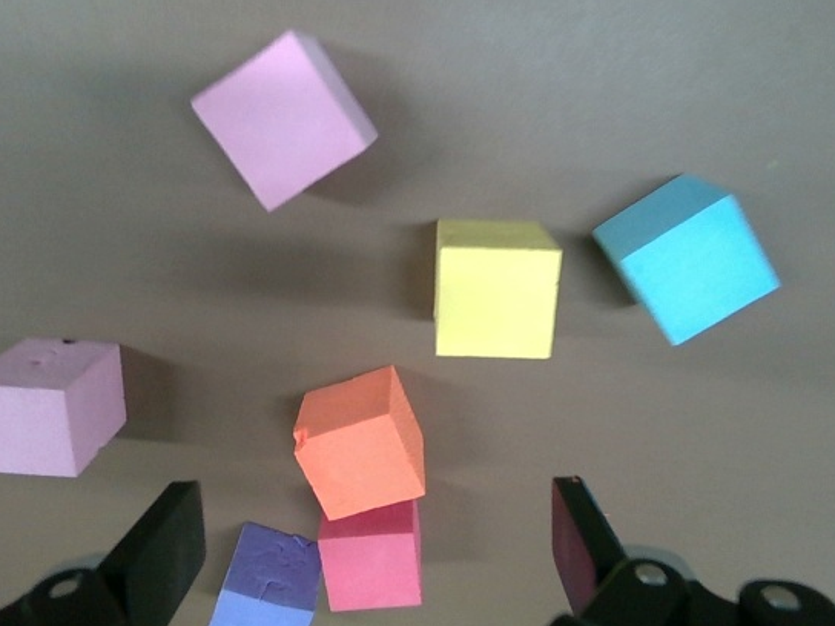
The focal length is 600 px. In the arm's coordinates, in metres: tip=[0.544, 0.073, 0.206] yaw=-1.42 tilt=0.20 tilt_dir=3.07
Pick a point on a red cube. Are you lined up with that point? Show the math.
Red cube: pixel (369, 556)
Where the gripper would land: (411, 261)
Gap right in the picture ≈ -0.026 m
Gap up in the picture ≈ -0.172 m
Picture right, in the arm's axes = (cos(yaw), sin(yaw)) = (cos(-1.42), sin(-1.42)) = (0.150, -0.989)
Picture up, in the arm's axes = (-sin(yaw), cos(yaw)) = (0.989, 0.150)
Move = gap right · picture right + gap up · picture up = -0.026 · (0.150, -0.989) + (-0.172) · (0.989, 0.150) = (-0.174, 0.000) m
Goal = tip + move = (0.544, 0.073) + (-0.174, 0.000) = (0.370, 0.073) m
Distance to move = √((-0.174)² + 0.000²) = 0.174 m
Lined up (within 0.02 m)? 0.174 ≥ 0.02, so no
